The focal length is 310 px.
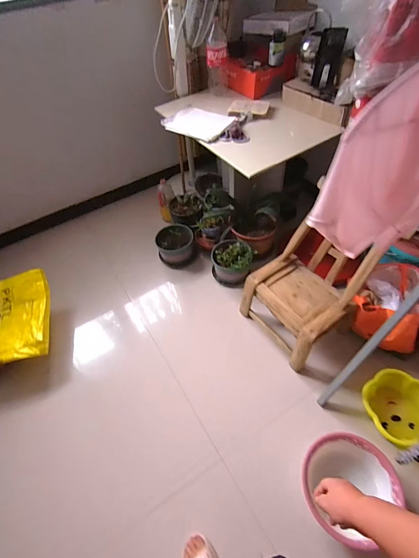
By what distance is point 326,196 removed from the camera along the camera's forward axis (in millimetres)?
531

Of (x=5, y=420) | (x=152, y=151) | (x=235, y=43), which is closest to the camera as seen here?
(x=5, y=420)

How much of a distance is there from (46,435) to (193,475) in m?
0.69

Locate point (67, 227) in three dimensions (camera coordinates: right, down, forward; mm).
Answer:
(-961, -349, 2095)

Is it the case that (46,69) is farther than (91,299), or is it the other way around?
(91,299)

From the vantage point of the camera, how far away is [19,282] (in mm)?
1468

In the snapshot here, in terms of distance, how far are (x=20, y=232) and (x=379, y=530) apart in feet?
7.04

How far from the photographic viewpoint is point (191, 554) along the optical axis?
938 mm

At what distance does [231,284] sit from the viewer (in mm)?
1631

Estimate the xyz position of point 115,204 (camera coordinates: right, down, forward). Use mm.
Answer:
(-663, -526, 2175)

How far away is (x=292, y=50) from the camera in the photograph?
141.4 cm

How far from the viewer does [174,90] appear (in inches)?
62.45

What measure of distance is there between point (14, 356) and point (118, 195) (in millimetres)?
1261

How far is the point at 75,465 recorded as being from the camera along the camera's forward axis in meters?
1.32

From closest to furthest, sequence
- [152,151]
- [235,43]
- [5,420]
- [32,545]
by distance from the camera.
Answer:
[32,545], [5,420], [235,43], [152,151]

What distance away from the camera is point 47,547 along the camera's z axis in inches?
46.45

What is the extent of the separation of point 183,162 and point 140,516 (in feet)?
5.90

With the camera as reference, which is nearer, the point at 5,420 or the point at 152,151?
the point at 5,420

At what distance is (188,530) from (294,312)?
874 millimetres

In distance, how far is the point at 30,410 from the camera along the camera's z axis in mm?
1408

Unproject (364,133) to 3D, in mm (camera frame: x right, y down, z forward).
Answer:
(232, -218, 464)

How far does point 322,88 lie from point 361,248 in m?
0.99

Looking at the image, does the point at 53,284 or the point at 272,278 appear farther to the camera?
the point at 53,284
